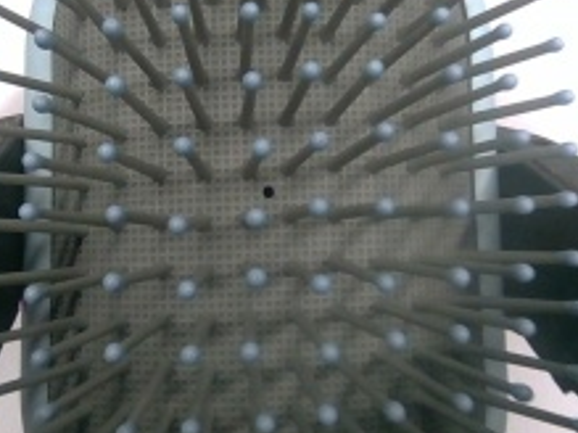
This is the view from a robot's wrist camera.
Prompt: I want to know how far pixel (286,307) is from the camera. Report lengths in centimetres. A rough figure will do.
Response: 9 centimetres

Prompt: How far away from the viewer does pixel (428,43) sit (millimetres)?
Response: 101 millimetres

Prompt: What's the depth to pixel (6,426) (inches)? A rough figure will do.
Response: 6 inches

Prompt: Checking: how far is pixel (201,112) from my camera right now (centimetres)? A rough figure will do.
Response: 9 centimetres

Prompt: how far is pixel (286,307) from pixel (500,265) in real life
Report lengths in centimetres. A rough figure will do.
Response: 3 centimetres

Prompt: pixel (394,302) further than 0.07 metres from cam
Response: Yes

